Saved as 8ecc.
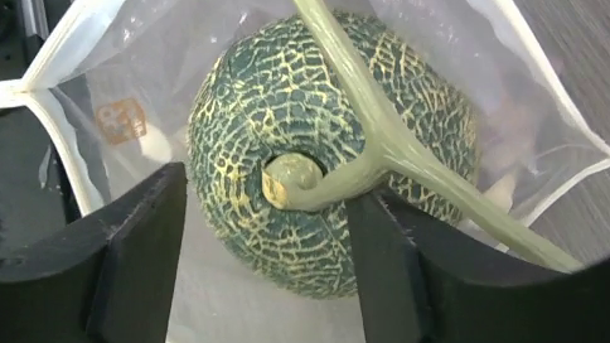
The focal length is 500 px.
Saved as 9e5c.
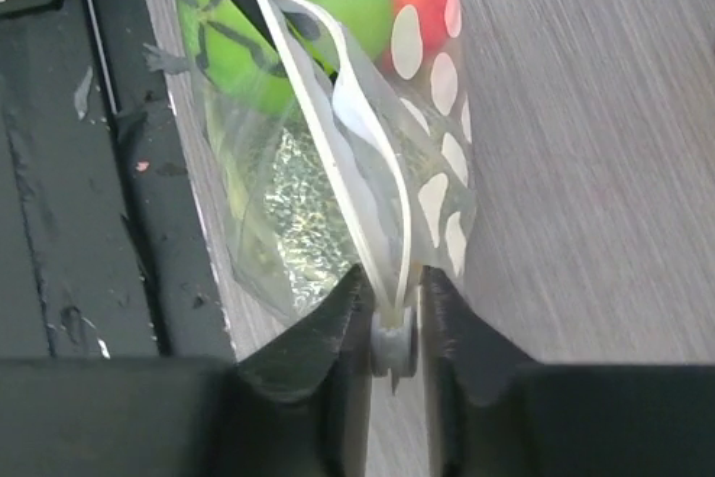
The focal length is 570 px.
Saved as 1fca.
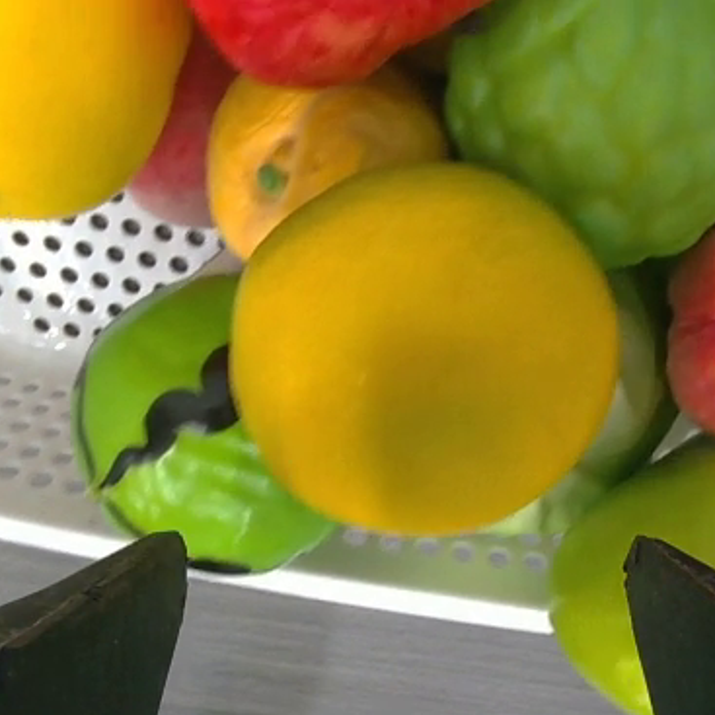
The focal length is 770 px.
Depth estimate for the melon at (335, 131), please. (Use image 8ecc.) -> 13.7 cm or so.
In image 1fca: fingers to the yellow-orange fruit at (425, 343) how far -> It measures 4.1 cm.
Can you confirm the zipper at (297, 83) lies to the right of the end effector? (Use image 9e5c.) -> No
